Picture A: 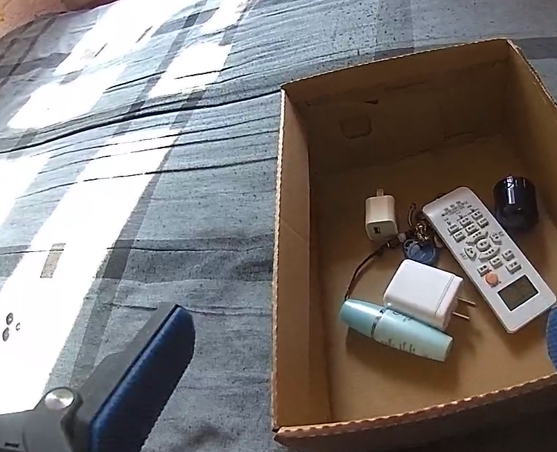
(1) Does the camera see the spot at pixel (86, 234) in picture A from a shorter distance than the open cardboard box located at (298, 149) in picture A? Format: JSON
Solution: {"answer": false}
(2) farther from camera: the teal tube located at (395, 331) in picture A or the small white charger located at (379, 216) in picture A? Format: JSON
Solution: {"answer": "small white charger"}
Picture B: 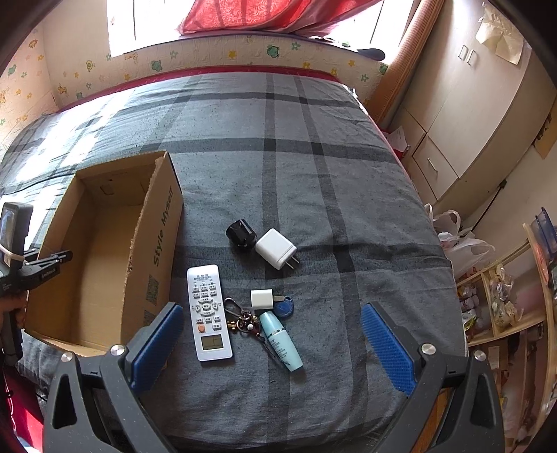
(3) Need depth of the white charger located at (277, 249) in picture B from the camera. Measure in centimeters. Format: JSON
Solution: {"answer_cm": 31.6}
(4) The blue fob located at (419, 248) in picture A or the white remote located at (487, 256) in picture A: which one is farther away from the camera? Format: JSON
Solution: {"answer": "blue fob"}
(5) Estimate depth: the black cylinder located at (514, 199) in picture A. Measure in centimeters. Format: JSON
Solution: {"answer_cm": 30.7}
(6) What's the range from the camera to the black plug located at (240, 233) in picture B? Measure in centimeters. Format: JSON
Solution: {"answer_cm": 31.4}
